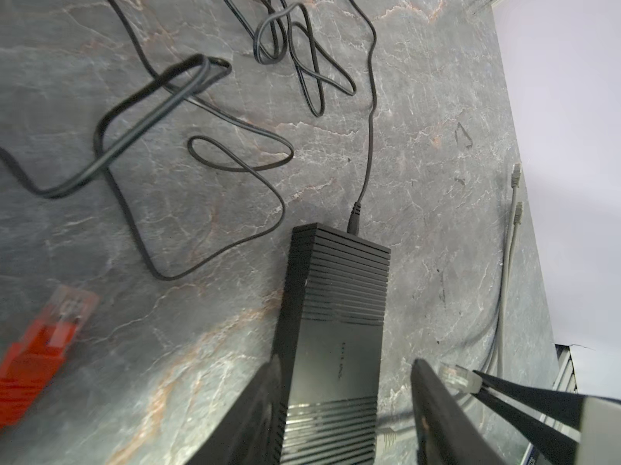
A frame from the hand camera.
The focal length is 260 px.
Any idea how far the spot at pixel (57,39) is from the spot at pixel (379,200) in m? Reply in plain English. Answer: roughly 0.200 m
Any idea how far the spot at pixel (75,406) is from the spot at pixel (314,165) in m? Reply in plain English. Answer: roughly 0.162 m
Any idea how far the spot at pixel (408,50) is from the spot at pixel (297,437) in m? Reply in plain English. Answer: roughly 0.336 m
